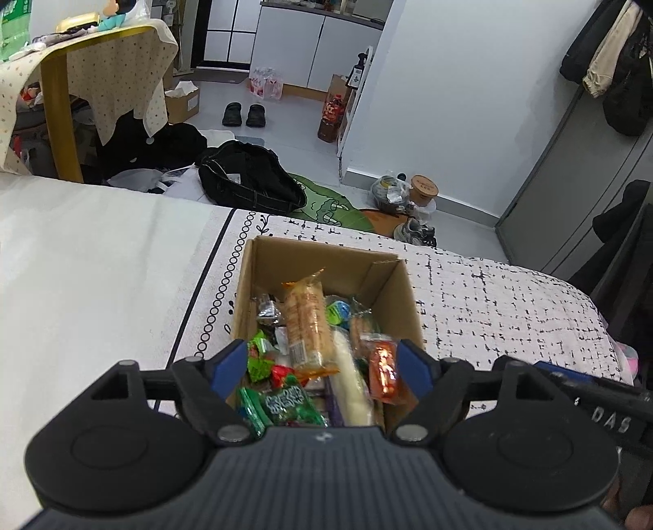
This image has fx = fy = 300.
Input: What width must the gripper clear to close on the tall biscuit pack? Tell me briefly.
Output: Around 3.8 centimetres, I'd say.
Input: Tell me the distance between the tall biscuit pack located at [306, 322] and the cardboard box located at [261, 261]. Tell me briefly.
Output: Straight line: 7.8 centimetres.
